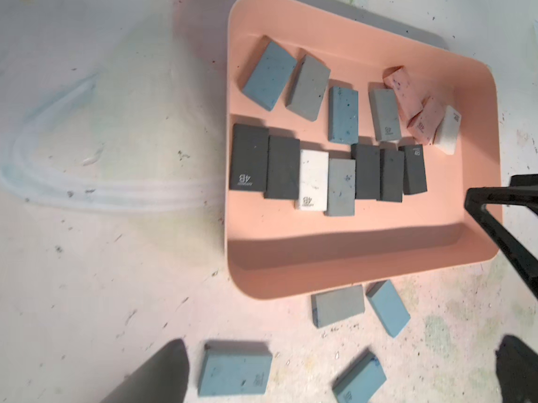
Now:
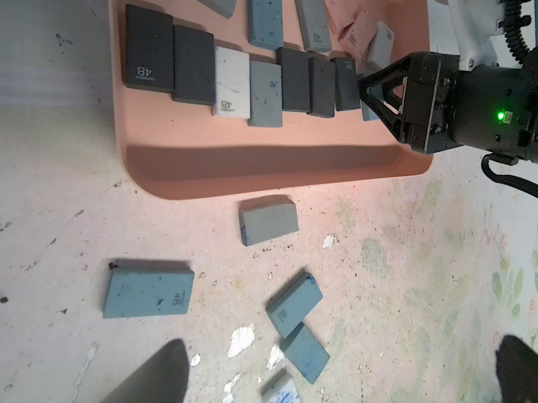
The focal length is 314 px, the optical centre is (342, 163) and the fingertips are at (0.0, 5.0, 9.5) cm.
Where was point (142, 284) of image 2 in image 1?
[230, 366]
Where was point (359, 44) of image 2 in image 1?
[427, 129]
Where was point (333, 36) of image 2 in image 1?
[403, 125]
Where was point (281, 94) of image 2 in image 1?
[354, 186]
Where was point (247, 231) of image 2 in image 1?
[318, 313]
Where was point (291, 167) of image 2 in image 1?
[360, 252]
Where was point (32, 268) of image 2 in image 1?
[149, 349]
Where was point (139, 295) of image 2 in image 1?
[227, 376]
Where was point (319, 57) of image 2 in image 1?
[389, 147]
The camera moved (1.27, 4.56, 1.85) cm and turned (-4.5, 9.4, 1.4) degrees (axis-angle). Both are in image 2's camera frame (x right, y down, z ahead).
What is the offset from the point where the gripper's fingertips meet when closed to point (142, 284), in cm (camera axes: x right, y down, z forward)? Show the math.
In image 1: (230, 366)
Lens distortion: small, but non-square pixels can throw off triangulation
Depth by eye ~ 18.5 cm
Right of the camera ~ -11.7 cm
Down from the camera ~ 6.6 cm
From the fingertips = (right, down, depth) - fingertips = (-11.7, 6.6, 18.5) - (0.0, 5.0, 9.5) = (-11.7, 1.6, 9.0) cm
Between the fingers? no
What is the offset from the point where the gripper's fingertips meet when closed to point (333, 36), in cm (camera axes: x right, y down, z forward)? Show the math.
In image 1: (403, 125)
Lens distortion: small, but non-square pixels can throw off triangulation
Depth by eye ~ 28.8 cm
Right of the camera ~ -0.7 cm
Down from the camera ~ -11.0 cm
From the fingertips = (right, down, depth) - fingertips = (-0.7, -11.0, 28.8) - (0.0, 5.0, 9.5) = (-0.7, -16.0, 19.3) cm
Between the fingers? no
